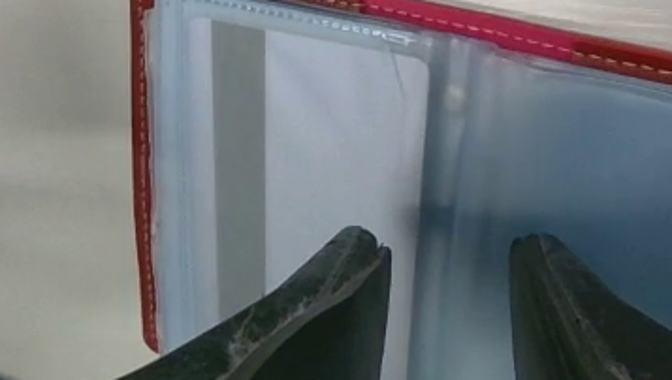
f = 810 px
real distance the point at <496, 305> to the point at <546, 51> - 52 mm
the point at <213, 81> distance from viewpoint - 177 mm
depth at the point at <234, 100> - 176 mm
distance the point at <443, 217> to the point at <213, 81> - 57 mm
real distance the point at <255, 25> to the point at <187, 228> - 56 mm
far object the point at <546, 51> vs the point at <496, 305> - the point at <496, 305>
